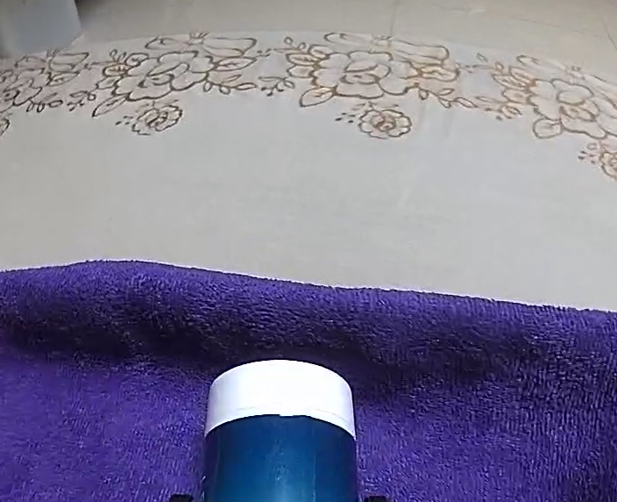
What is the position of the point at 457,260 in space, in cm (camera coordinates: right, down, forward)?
(5.2, 0.2, 18.6)

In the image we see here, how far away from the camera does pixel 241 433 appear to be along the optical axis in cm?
10.6

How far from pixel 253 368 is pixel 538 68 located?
256 mm

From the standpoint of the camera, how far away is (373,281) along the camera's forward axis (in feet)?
0.595

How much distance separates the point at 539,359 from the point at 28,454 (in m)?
0.147

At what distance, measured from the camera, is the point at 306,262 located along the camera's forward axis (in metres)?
0.189

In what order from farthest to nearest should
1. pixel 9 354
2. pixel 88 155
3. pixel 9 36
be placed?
pixel 9 36 > pixel 88 155 > pixel 9 354

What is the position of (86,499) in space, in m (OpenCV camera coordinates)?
(-0.062, 0.067, 0.129)

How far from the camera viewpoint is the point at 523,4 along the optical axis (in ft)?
4.508

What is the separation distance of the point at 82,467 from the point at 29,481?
0.019 meters

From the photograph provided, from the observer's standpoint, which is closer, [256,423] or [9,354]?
[256,423]

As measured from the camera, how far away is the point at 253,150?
0.234 metres

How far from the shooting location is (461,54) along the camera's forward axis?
0.287 m

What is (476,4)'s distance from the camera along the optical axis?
4.454 ft

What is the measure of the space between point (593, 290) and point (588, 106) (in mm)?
130

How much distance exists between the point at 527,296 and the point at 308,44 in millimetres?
201

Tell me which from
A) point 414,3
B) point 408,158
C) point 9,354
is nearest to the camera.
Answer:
point 9,354

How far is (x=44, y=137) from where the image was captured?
267 mm

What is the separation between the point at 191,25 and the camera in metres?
1.367

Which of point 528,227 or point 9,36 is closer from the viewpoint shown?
point 528,227

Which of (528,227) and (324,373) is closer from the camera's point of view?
(324,373)

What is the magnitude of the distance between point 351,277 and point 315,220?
0.101ft

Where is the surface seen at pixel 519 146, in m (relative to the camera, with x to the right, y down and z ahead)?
(0.094, -0.051, 0.229)
